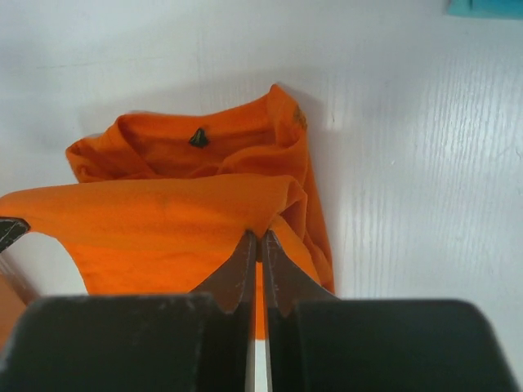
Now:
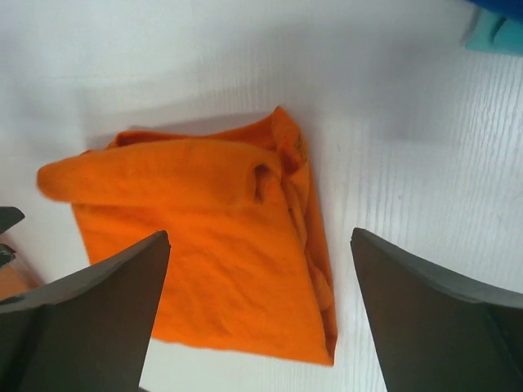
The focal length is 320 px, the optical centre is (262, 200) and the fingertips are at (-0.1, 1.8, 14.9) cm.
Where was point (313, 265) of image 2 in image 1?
[312, 244]
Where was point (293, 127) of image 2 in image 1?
[290, 101]
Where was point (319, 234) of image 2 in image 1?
[317, 209]
